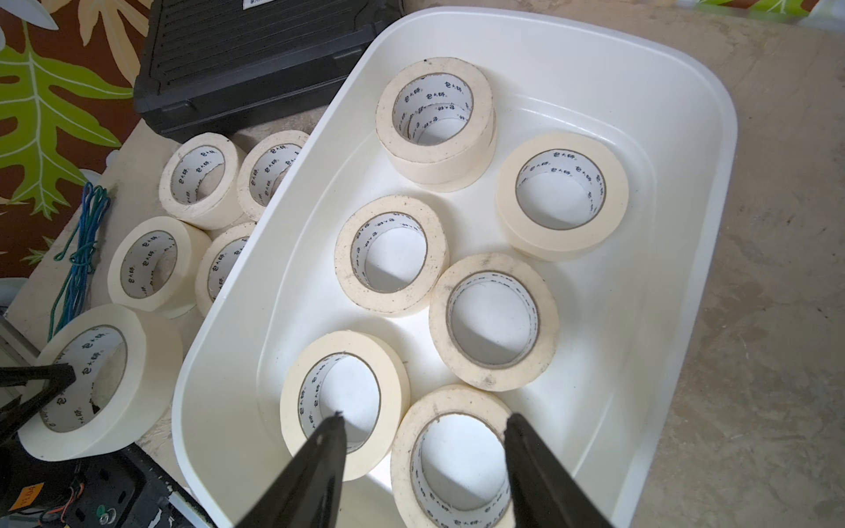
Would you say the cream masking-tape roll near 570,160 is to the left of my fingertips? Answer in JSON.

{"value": false}

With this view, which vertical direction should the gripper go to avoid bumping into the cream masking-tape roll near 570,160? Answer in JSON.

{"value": "down"}

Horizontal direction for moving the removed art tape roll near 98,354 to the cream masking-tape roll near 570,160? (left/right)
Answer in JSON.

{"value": "right"}

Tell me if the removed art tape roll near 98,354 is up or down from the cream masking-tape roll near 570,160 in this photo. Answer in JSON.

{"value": "down"}

